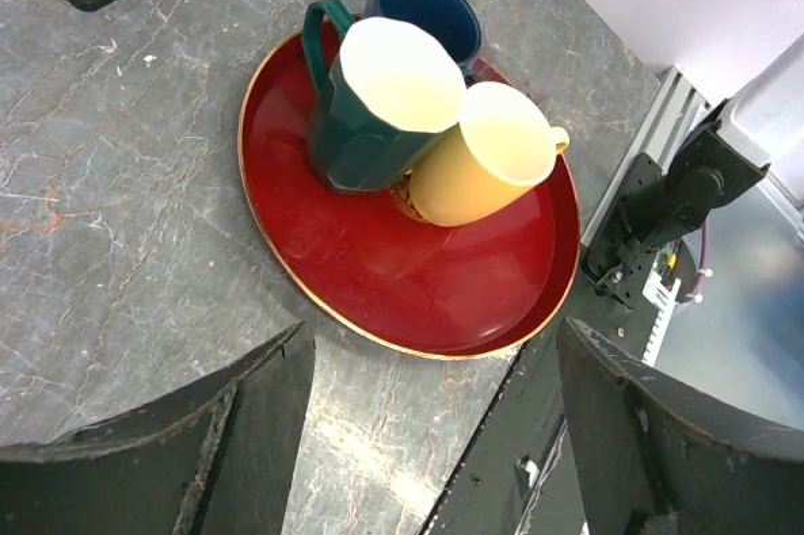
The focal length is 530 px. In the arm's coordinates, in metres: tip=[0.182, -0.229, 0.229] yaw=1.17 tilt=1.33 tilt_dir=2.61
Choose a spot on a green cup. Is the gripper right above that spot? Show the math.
Green cup: at (389, 94)
Where the gripper would land: (279, 424)
Gap right in the picture ≈ 0.019 m
Gap up in the picture ≈ 0.174 m
Picture right, in the arm's axes = (cos(yaw), sin(yaw)) = (cos(1.17), sin(1.17)) = (0.390, 0.921)
Picture up, in the arm's axes = (-sin(yaw), cos(yaw)) = (-0.921, 0.390)
Move = gap right × picture right + gap up × picture up = 0.019 × (0.390, 0.921) + 0.174 × (-0.921, 0.390) = (-0.153, 0.085) m
Goal = tip + move = (0.182, -0.229) + (-0.153, 0.085) = (0.029, -0.144) m
Distance to move = √((-0.153)² + 0.085²) = 0.175 m
Lined up (within 0.02 m)? 0.175 ≥ 0.02, so no
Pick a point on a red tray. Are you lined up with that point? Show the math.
Red tray: at (429, 290)
Where the gripper would land: (279, 424)
Gap right in the picture ≈ 0.102 m
Gap up in the picture ≈ 0.106 m
Picture right, in the arm's axes = (cos(yaw), sin(yaw)) = (cos(1.17), sin(1.17)) = (0.390, 0.921)
Picture up, in the arm's axes = (-sin(yaw), cos(yaw)) = (-0.921, 0.390)
Move = gap right × picture right + gap up × picture up = 0.102 × (0.390, 0.921) + 0.106 × (-0.921, 0.390) = (-0.058, 0.135) m
Goal = tip + move = (0.182, -0.229) + (-0.058, 0.135) = (0.124, -0.094) m
Distance to move = √((-0.058)² + 0.135²) = 0.147 m
Lined up (within 0.02 m)? 0.147 ≥ 0.02, so no
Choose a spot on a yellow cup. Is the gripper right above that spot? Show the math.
Yellow cup: at (502, 148)
Where the gripper would land: (279, 424)
Gap right in the picture ≈ 0.106 m
Gap up in the picture ≈ 0.173 m
Picture right, in the arm's axes = (cos(yaw), sin(yaw)) = (cos(1.17), sin(1.17)) = (0.390, 0.921)
Picture up, in the arm's axes = (-sin(yaw), cos(yaw)) = (-0.921, 0.390)
Move = gap right × picture right + gap up × picture up = 0.106 × (0.390, 0.921) + 0.173 × (-0.921, 0.390) = (-0.118, 0.165) m
Goal = tip + move = (0.182, -0.229) + (-0.118, 0.165) = (0.064, -0.064) m
Distance to move = √((-0.118)² + 0.165²) = 0.203 m
Lined up (within 0.02 m)? 0.203 ≥ 0.02, so no
